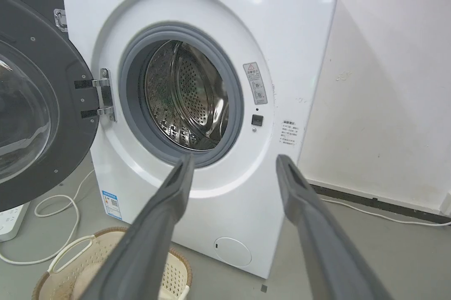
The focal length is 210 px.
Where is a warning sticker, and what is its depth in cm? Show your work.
Pixel: (251, 67)
Edge pixels: (249, 63), (262, 103)
Size in the image = sqrt((262 - 249)**2 + (103 - 63)**2) = 42 px
Real size ~ 8.1 cm
Depth = focal length * real size / size in the image = 210 * 8.1 / 42 = 40.5 cm
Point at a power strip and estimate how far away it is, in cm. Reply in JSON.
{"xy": [2, 227], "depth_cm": 65.3}
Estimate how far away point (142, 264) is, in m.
0.061
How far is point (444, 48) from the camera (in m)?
0.641
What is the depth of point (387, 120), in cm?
78.4
